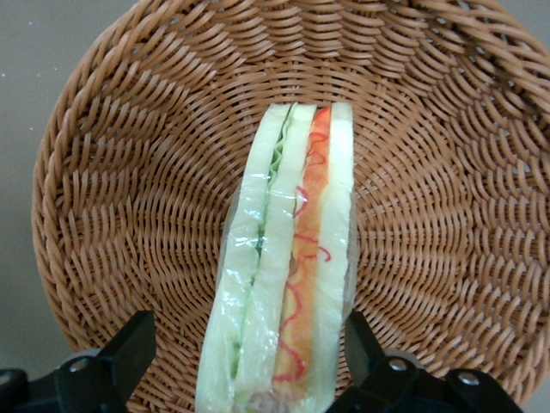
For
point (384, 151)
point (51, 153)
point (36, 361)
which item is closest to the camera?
point (51, 153)

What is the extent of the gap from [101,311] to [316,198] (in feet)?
0.520

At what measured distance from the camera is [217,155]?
8.10 inches

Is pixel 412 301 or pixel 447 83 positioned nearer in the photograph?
pixel 447 83

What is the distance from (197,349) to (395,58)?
0.748ft

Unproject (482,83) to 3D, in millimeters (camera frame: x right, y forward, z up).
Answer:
(100, 161, 62)

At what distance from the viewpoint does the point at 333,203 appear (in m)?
0.144

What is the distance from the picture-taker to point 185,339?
0.778 ft

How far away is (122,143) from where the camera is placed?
0.194 meters

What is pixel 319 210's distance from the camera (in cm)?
14.2

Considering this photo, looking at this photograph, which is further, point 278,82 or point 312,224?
point 278,82

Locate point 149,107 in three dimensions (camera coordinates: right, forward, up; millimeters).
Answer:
(-73, 191, 60)

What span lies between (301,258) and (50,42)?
0.217m

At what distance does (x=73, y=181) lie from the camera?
184 millimetres

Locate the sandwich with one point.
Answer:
[293,259]

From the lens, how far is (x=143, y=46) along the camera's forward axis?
0.531 feet

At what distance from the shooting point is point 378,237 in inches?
8.39

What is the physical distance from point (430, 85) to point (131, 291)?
0.225 metres
